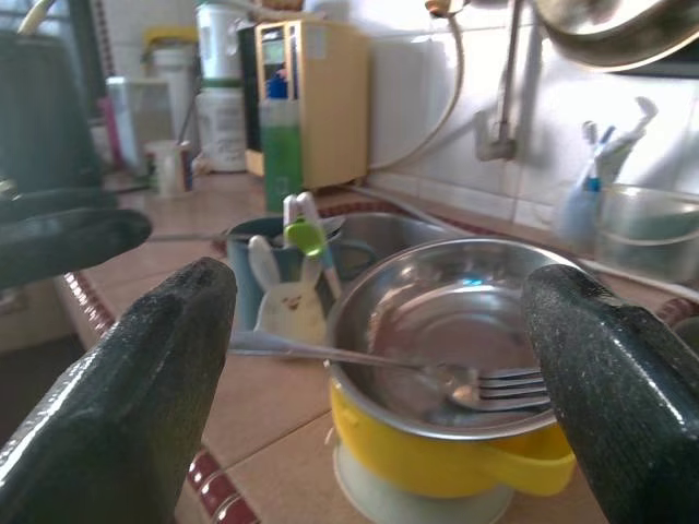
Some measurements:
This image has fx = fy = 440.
Prompt: Could you estimate how far the point at column 619, row 167 is from the camera, in metres? No need to be exact. Digits only.
Response: 0.52

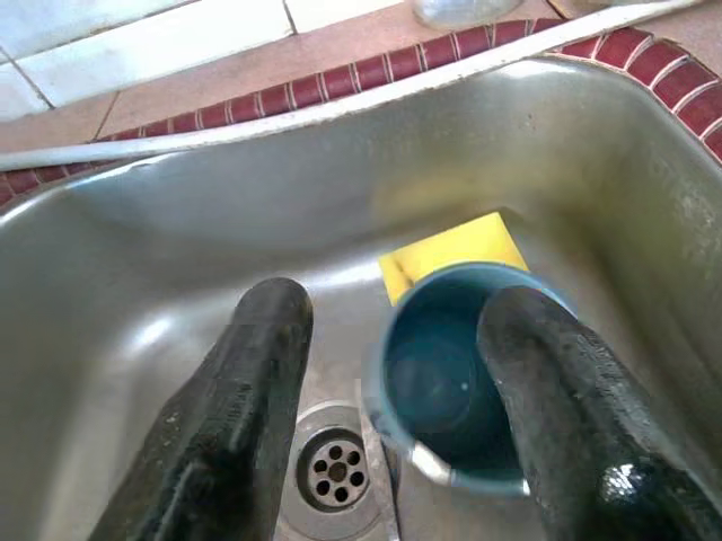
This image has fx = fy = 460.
Prompt: Could you estimate how far the point at column 331, row 230 is from the camera, in metres? No need to be exact. Digits only.
Response: 0.33

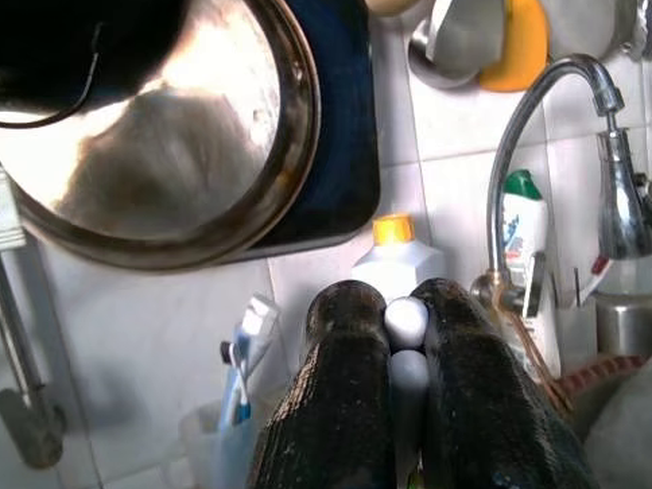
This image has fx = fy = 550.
Prompt: Could you estimate how far the point at column 173, row 148 is from the camera, in metres? No need to be exact. Digits only.
Response: 0.42

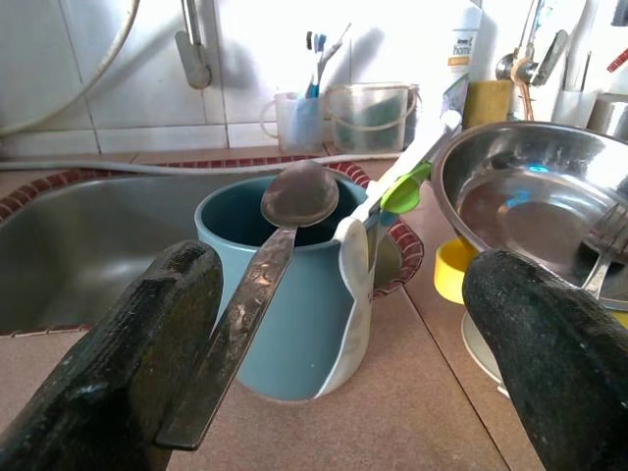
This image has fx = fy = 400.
Prompt: Could you estimate how far the point at column 444, row 418 is from the camera, in metres? No need to be exact. Digits only.
Response: 0.19

